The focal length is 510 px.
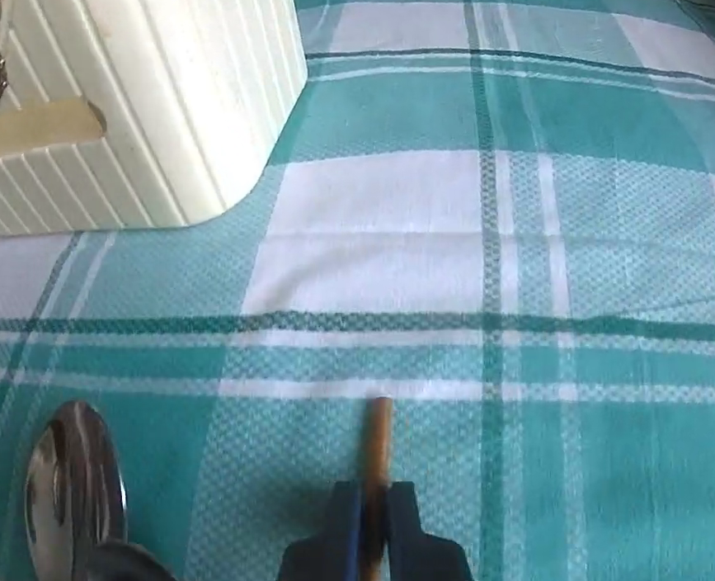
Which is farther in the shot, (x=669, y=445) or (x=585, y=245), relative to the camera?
(x=585, y=245)

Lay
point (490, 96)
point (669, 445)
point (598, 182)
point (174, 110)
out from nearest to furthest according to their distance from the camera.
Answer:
point (669, 445), point (174, 110), point (598, 182), point (490, 96)

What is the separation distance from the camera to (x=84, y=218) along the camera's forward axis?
0.191 metres

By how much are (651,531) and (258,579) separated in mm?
104

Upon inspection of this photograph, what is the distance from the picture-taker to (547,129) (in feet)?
0.659

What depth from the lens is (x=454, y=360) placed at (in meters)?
0.142

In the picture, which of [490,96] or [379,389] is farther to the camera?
[490,96]

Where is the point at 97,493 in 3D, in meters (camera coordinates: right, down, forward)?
(-0.069, 0.051, 0.112)

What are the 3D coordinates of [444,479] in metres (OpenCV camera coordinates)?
(0.022, 0.048, 0.123)

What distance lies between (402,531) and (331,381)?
0.185 ft

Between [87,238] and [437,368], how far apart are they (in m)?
0.156

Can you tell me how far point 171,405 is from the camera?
0.145 meters

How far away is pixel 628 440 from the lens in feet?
0.397

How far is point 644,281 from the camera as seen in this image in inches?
5.93

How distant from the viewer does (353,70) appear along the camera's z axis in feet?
0.804

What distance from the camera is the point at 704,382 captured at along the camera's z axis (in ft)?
0.416

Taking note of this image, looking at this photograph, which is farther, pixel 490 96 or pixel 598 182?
pixel 490 96

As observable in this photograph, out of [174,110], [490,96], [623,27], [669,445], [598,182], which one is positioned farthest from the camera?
[623,27]

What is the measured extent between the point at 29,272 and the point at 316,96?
155 mm

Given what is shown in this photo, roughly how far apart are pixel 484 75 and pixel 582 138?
0.063 meters

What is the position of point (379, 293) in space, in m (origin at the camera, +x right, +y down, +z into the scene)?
(0.007, 0.001, 0.159)

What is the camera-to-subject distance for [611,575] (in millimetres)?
100

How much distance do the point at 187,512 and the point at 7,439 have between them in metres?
0.081
